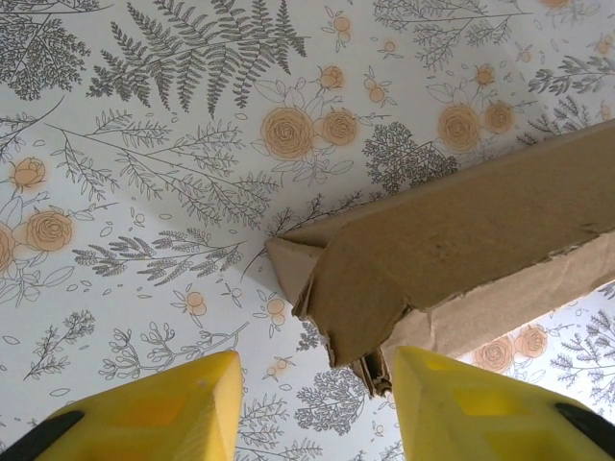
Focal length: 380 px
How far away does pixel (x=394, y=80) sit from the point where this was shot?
Somewhere near 0.30 metres.
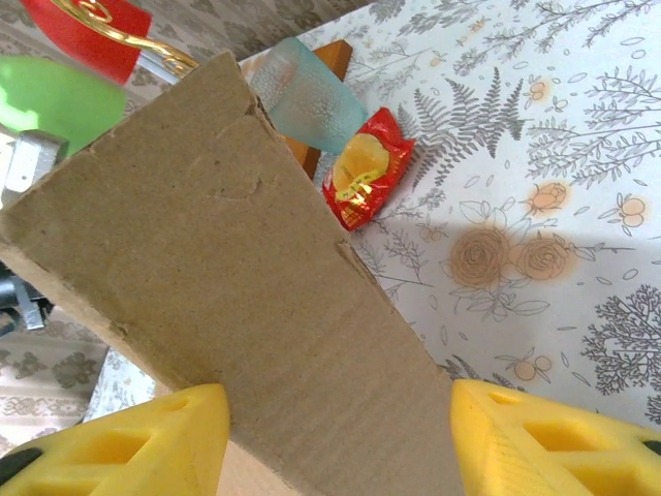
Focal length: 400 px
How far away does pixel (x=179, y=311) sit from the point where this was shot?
Somewhere near 0.08 metres.
